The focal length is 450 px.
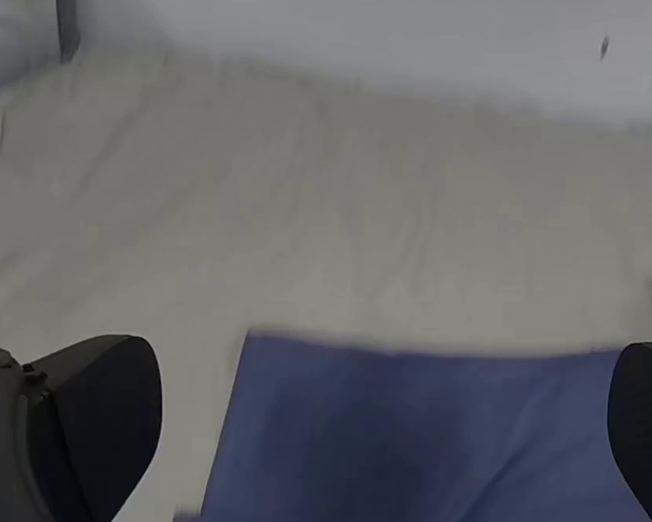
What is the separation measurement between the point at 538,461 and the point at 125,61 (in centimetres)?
113.5

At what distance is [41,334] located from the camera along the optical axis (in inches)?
16.02

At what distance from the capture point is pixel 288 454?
354mm

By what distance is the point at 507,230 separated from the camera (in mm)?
578

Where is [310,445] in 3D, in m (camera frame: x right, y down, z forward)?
(-0.016, 0.154, 0.361)

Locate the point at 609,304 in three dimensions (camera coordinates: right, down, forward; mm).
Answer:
(331, 71, 471)

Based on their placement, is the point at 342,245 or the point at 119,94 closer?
the point at 342,245

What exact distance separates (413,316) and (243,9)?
0.976 meters

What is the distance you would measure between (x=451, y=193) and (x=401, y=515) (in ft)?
1.516

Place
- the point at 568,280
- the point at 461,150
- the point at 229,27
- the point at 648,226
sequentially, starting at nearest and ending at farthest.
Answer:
the point at 568,280, the point at 648,226, the point at 461,150, the point at 229,27

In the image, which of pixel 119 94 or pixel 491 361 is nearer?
pixel 491 361

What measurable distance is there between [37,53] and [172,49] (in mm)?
420

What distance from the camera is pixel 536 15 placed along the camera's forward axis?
879mm

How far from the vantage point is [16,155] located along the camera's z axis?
62.6cm

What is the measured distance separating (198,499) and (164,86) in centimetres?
82.5

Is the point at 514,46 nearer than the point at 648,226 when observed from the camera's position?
No

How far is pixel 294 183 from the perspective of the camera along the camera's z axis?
2.094 feet

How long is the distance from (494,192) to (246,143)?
0.409 metres

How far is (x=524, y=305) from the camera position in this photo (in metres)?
0.477

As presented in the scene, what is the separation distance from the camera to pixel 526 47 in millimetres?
935

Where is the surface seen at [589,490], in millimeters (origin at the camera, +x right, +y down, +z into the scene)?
(207, 213, 317)

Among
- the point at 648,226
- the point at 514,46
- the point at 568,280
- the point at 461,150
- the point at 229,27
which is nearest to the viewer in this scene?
the point at 568,280

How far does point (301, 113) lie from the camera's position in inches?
32.56
